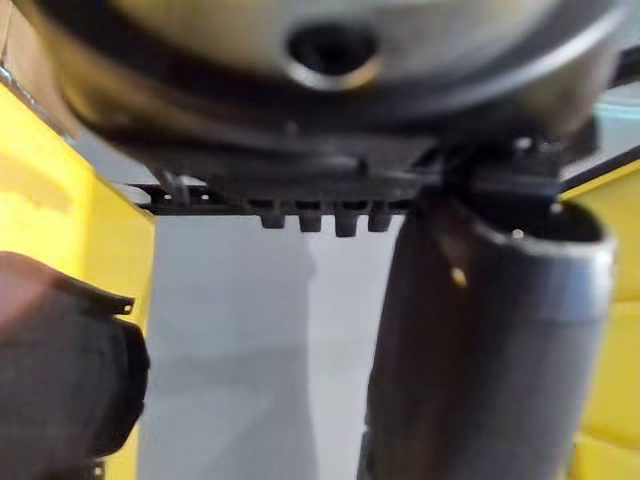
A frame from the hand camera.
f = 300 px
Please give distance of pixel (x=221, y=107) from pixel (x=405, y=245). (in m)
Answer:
0.04 m
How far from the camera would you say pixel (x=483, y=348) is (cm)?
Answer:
5 cm
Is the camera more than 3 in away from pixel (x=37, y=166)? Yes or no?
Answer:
yes
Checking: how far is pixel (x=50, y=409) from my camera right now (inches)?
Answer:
5 in
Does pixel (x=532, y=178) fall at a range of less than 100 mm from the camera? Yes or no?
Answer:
yes
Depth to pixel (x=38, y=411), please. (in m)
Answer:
0.12 m
